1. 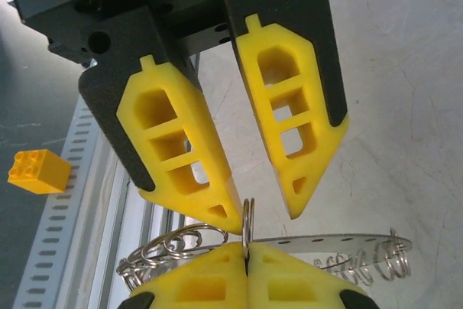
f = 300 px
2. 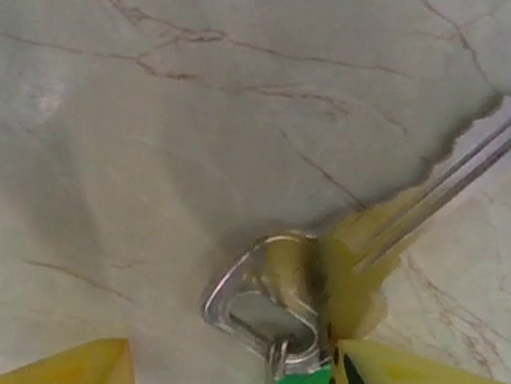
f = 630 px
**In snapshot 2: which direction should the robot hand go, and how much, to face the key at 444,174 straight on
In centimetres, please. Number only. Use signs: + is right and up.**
(2.7, 3.2)

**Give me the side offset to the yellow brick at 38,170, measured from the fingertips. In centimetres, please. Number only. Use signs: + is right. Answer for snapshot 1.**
-19.2

